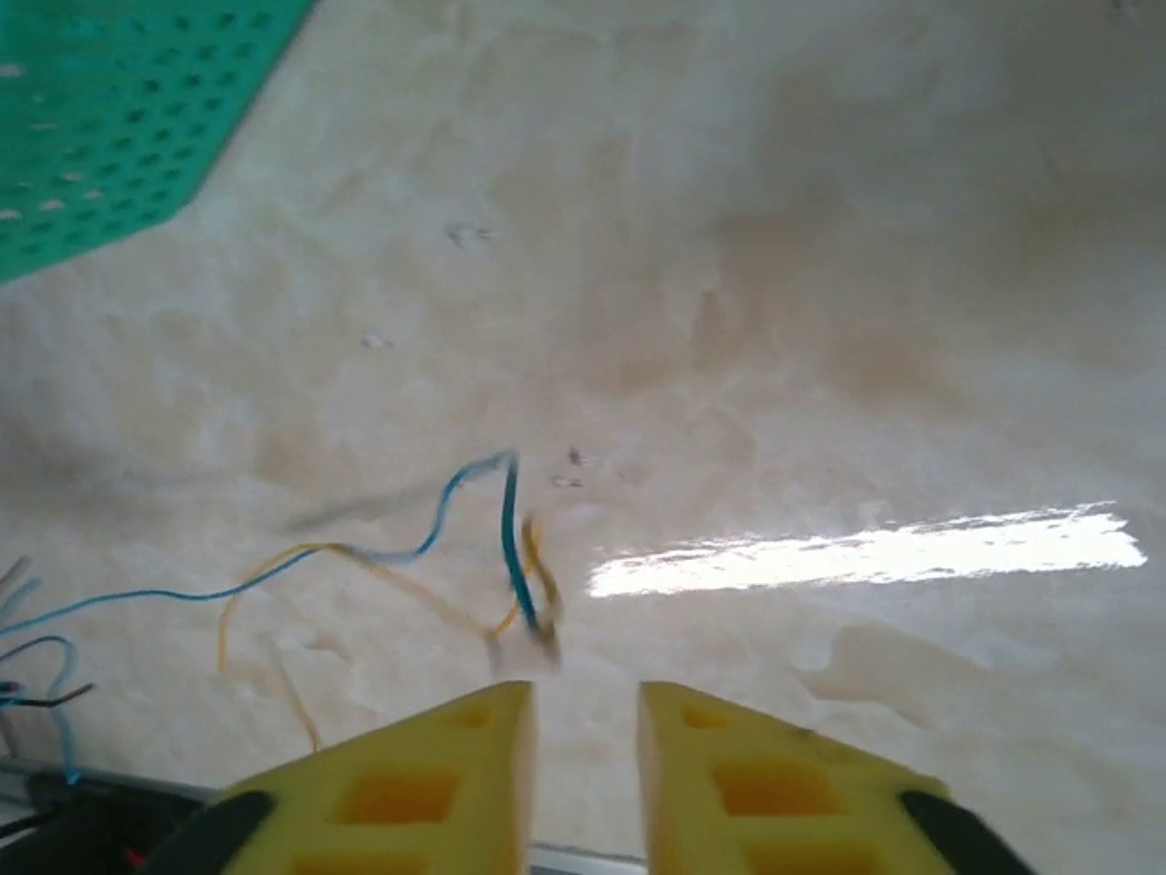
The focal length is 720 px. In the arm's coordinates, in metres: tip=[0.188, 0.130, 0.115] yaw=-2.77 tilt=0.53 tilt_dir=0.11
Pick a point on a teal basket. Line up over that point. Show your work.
Teal basket: at (128, 95)
Spot straight below the gripper: (790, 470)
Error right in the picture ≈ -0.158 m
Error up in the picture ≈ 0.091 m
Picture right, in the arm's axes = (cos(yaw), sin(yaw)) = (cos(-2.77), sin(-2.77)) = (-0.932, -0.363)
Picture up, in the arm's axes = (-sin(yaw), cos(yaw)) = (0.363, -0.932)
Move = error right × picture right + error up × picture up = -0.158 × (-0.932, -0.363) + 0.091 × (0.363, -0.932) = (0.180, -0.027) m
New position = tip + move = (0.188, 0.130) + (0.180, -0.027) = (0.368, 0.103) m
Length of the move = √(0.180² + (-0.027)²) = 0.182 m
Already lined up (within 0.02 m)? 0.182 ≥ 0.02, so no
